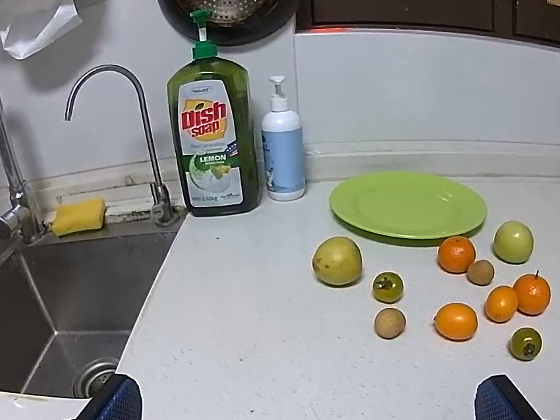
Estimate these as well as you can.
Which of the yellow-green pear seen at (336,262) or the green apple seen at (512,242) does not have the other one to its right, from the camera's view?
the green apple
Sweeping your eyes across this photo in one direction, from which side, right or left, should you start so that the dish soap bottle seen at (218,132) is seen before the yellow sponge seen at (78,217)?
right
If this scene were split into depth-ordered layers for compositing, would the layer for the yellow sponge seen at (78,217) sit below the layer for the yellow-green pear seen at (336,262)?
yes
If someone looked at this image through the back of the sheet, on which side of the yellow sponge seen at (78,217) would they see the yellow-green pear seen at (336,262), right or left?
left
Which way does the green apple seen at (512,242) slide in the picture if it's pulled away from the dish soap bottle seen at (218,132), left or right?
right
